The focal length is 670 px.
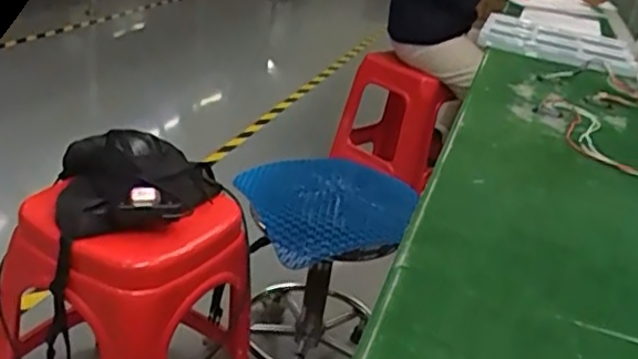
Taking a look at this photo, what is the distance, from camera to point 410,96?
2.117 meters

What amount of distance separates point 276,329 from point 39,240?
24.75 inches

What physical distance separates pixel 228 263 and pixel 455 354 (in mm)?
682

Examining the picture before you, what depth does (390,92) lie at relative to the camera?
2.220 m

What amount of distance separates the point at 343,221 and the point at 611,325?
0.732 m

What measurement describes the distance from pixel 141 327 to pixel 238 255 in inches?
8.22

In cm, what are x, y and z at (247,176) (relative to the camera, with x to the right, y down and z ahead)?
(-14.2, -0.6, 133.8)

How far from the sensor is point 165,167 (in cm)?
113.8

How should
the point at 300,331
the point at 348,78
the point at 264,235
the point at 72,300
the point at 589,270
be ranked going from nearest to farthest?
the point at 589,270 < the point at 72,300 < the point at 264,235 < the point at 300,331 < the point at 348,78

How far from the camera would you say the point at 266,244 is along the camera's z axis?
4.193ft

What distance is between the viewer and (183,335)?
144.4 centimetres

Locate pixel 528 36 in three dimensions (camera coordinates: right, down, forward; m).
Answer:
(0.435, -0.298, 1.396)

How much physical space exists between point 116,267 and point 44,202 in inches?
6.31

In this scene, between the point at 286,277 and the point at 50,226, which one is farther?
the point at 286,277

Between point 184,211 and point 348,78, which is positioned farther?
point 348,78

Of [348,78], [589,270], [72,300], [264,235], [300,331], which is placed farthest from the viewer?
[348,78]

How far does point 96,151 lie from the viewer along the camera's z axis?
1.133 m

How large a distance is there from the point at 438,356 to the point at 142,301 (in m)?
0.612

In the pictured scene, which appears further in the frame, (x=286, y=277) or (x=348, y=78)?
(x=348, y=78)

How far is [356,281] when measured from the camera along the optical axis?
1527 millimetres

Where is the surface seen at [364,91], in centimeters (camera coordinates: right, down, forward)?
(16.5, -31.5, 241.1)

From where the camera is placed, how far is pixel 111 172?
1100mm

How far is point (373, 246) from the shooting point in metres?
1.238
